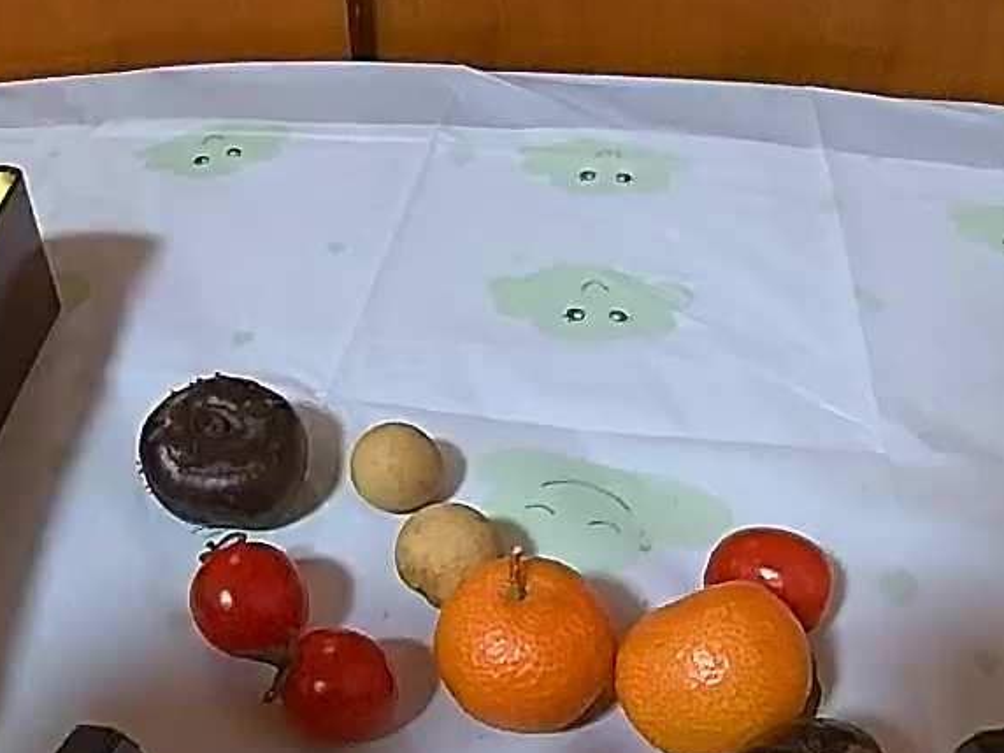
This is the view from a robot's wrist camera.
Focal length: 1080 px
need width of the small orange fruit at pixel [523, 641]
I need it in millimetres. Tell me briefly. -> It measures about 39 mm.
